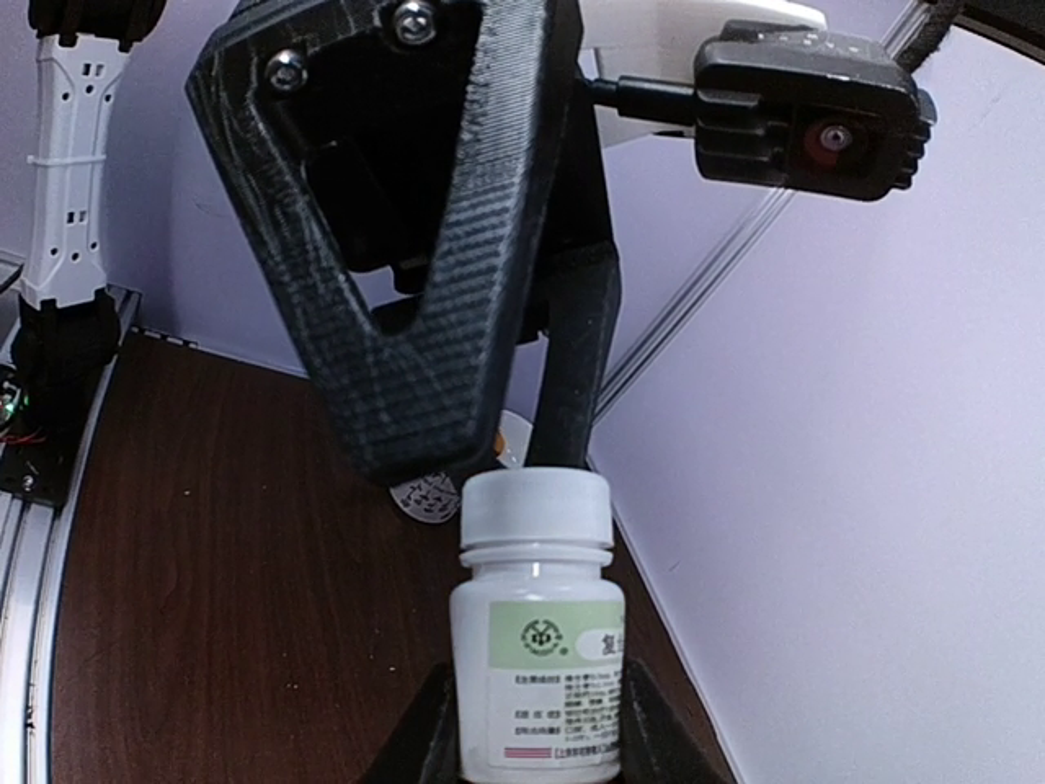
In the wrist camera's frame, what's the left/right, up/down and forward/back translation from the white cap at 528,505 to the white labelled bottle at 534,616? [centimeters] Use signs: + is right and down and forward.
(0.1, 1.5, -0.8)
Given a maximum jaw aperture of 2.3 centimeters, is the white cap at 528,505 too wide to be grasped between the jaws?
No
